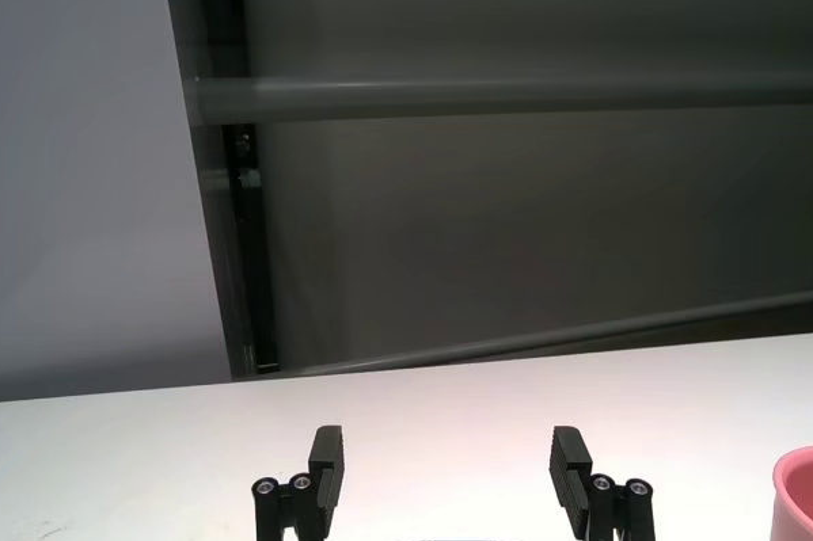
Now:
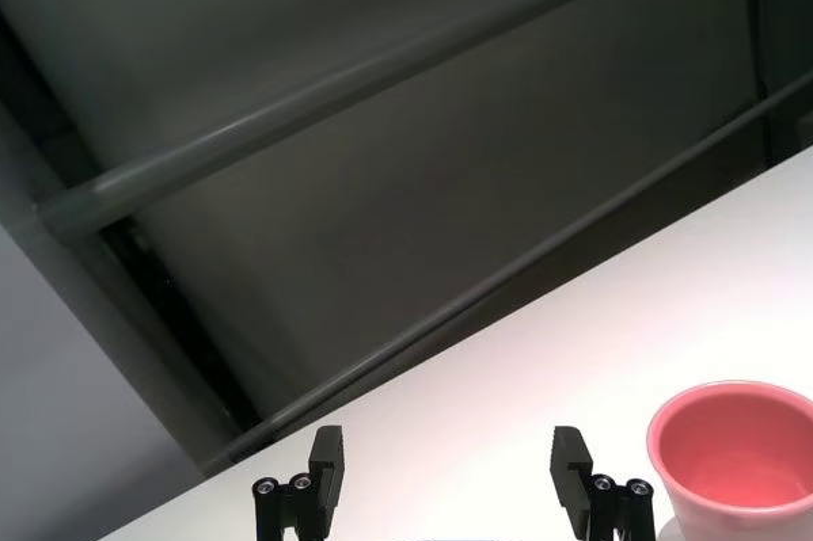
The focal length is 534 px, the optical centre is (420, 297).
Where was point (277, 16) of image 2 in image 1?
[461, 17]
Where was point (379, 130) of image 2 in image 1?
[505, 155]
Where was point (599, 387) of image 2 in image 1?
[663, 443]
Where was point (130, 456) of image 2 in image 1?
[179, 329]
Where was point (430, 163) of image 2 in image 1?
[538, 204]
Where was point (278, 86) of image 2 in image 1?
[435, 77]
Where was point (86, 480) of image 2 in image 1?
[131, 333]
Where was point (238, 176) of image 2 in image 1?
[364, 141]
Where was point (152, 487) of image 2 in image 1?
[183, 368]
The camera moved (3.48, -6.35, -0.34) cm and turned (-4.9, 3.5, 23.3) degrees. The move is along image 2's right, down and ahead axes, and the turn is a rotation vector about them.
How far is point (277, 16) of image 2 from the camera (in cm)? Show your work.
Match in image 1: (461, 17)
Lens distortion: small
Without the rotation = (461, 17) rotated by (4.9, -3.5, -23.3) degrees = (301, -30)
Parallax in y = -30 - 16 = -46 px
Pixels from centre = -30 - 297 = -327 px
Depth = (focal length * move down - pixels from centre * move ahead) / parallax = (534 * (-6.35) - (-327) * (-0.34)) / (-46) = (-3390.9 - 111.18) / (-46) = -3502.08 / (-46) = 76.1 cm
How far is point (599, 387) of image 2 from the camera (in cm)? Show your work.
Match in image 1: (663, 443)
Lens distortion: small
Without the rotation = (663, 443) rotated by (4.9, -3.5, -23.3) degrees = (650, 296)
Parallax in y = 296 - 387 = -91 px
Pixels from centre = 296 - 297 = -1 px
Depth = (focal length * move down - pixels from centre * move ahead) / parallax = (534 * (-6.35) - (-1) * (-0.34)) / (-91) = (-3390.9 - 0.34) / (-91) = -3391.24 / (-91) = 37.3 cm
